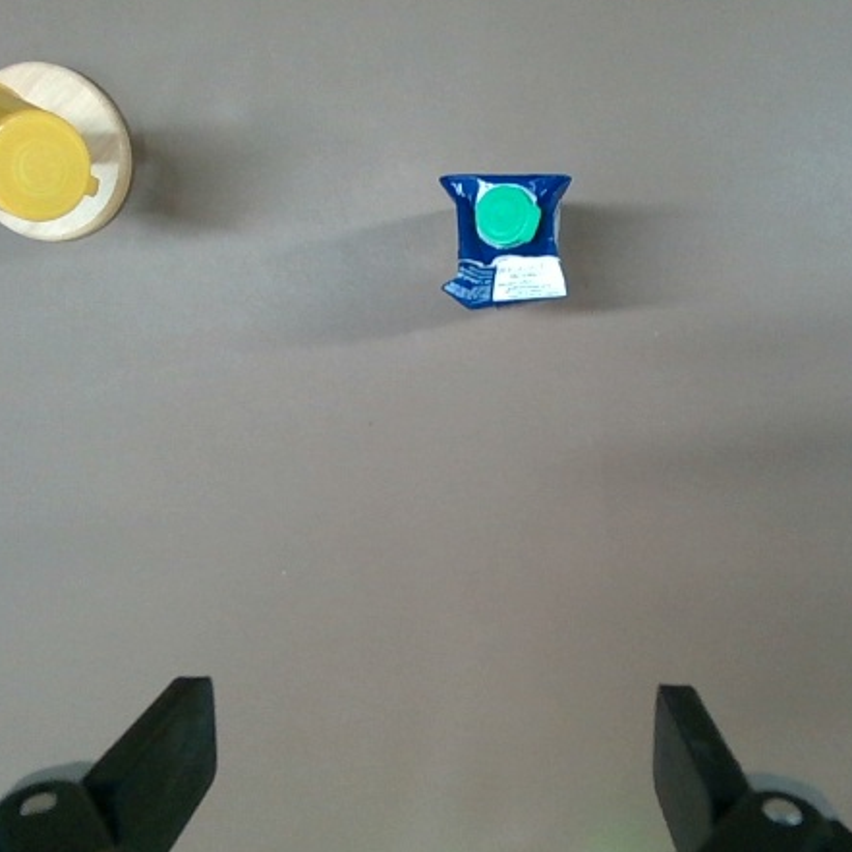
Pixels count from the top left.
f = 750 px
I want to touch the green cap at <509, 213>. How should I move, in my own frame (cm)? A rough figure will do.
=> 2 centimeters right; 16 centimeters up; 24 centimeters forward
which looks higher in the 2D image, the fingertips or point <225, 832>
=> the fingertips
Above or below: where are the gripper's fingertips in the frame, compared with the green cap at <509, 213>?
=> below
